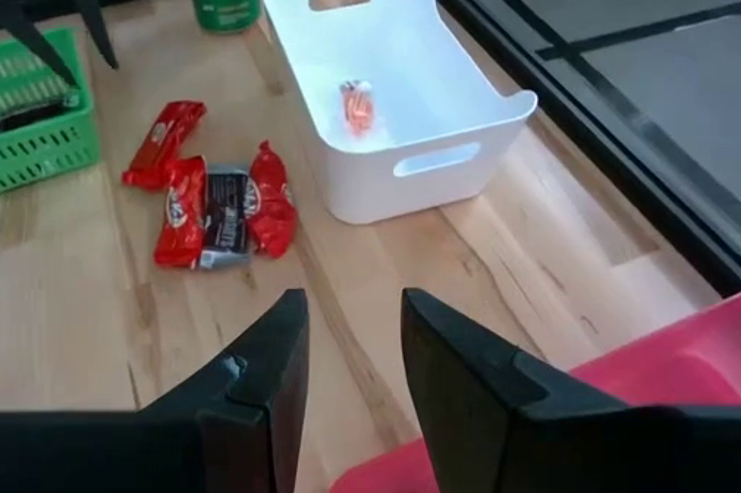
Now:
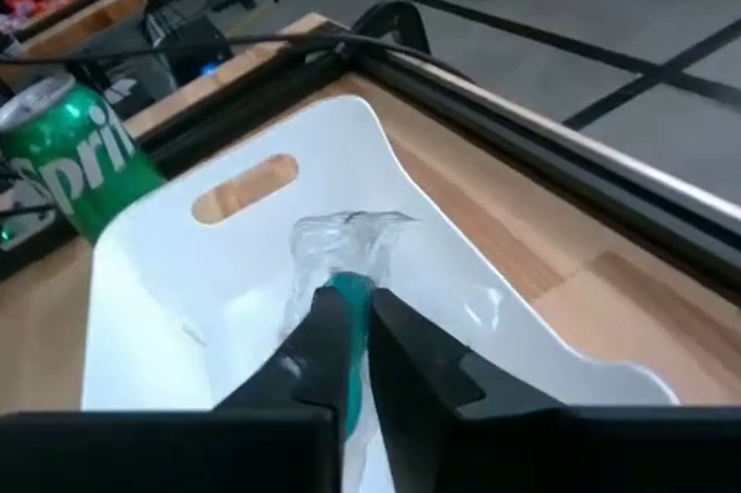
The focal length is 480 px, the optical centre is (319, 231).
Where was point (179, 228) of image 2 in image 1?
[300, 6]
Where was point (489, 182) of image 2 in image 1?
[464, 48]
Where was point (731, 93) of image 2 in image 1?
[604, 84]
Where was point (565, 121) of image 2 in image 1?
hidden
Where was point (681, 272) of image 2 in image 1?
[541, 110]
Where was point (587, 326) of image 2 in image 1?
hidden
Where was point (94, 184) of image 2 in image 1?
out of view
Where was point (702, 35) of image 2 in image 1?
[604, 31]
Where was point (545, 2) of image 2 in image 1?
out of view
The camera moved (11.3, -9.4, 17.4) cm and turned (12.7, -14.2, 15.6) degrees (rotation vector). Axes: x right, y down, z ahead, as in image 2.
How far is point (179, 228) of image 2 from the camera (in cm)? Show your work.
In image 1: (300, 6)
Lens distortion: small
Corrected for the turn = (300, 6) rotated by (-12.7, 14.2, -15.6) degrees = (374, 120)
Shift in x = 374 - 179 = 195 px
Pixels from centre = 374 - 319 = 55 px
Depth = (focal length * move right - pixels from centre * move ahead) / shift = (480 * 11.3 - 55 * 17.4) / 195 = (5424 - 957) / 195 = 4467 / 195 = 22.9 cm
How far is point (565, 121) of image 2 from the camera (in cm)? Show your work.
In image 1: hidden, so can't triangulate
Depth ~ 149.2 cm
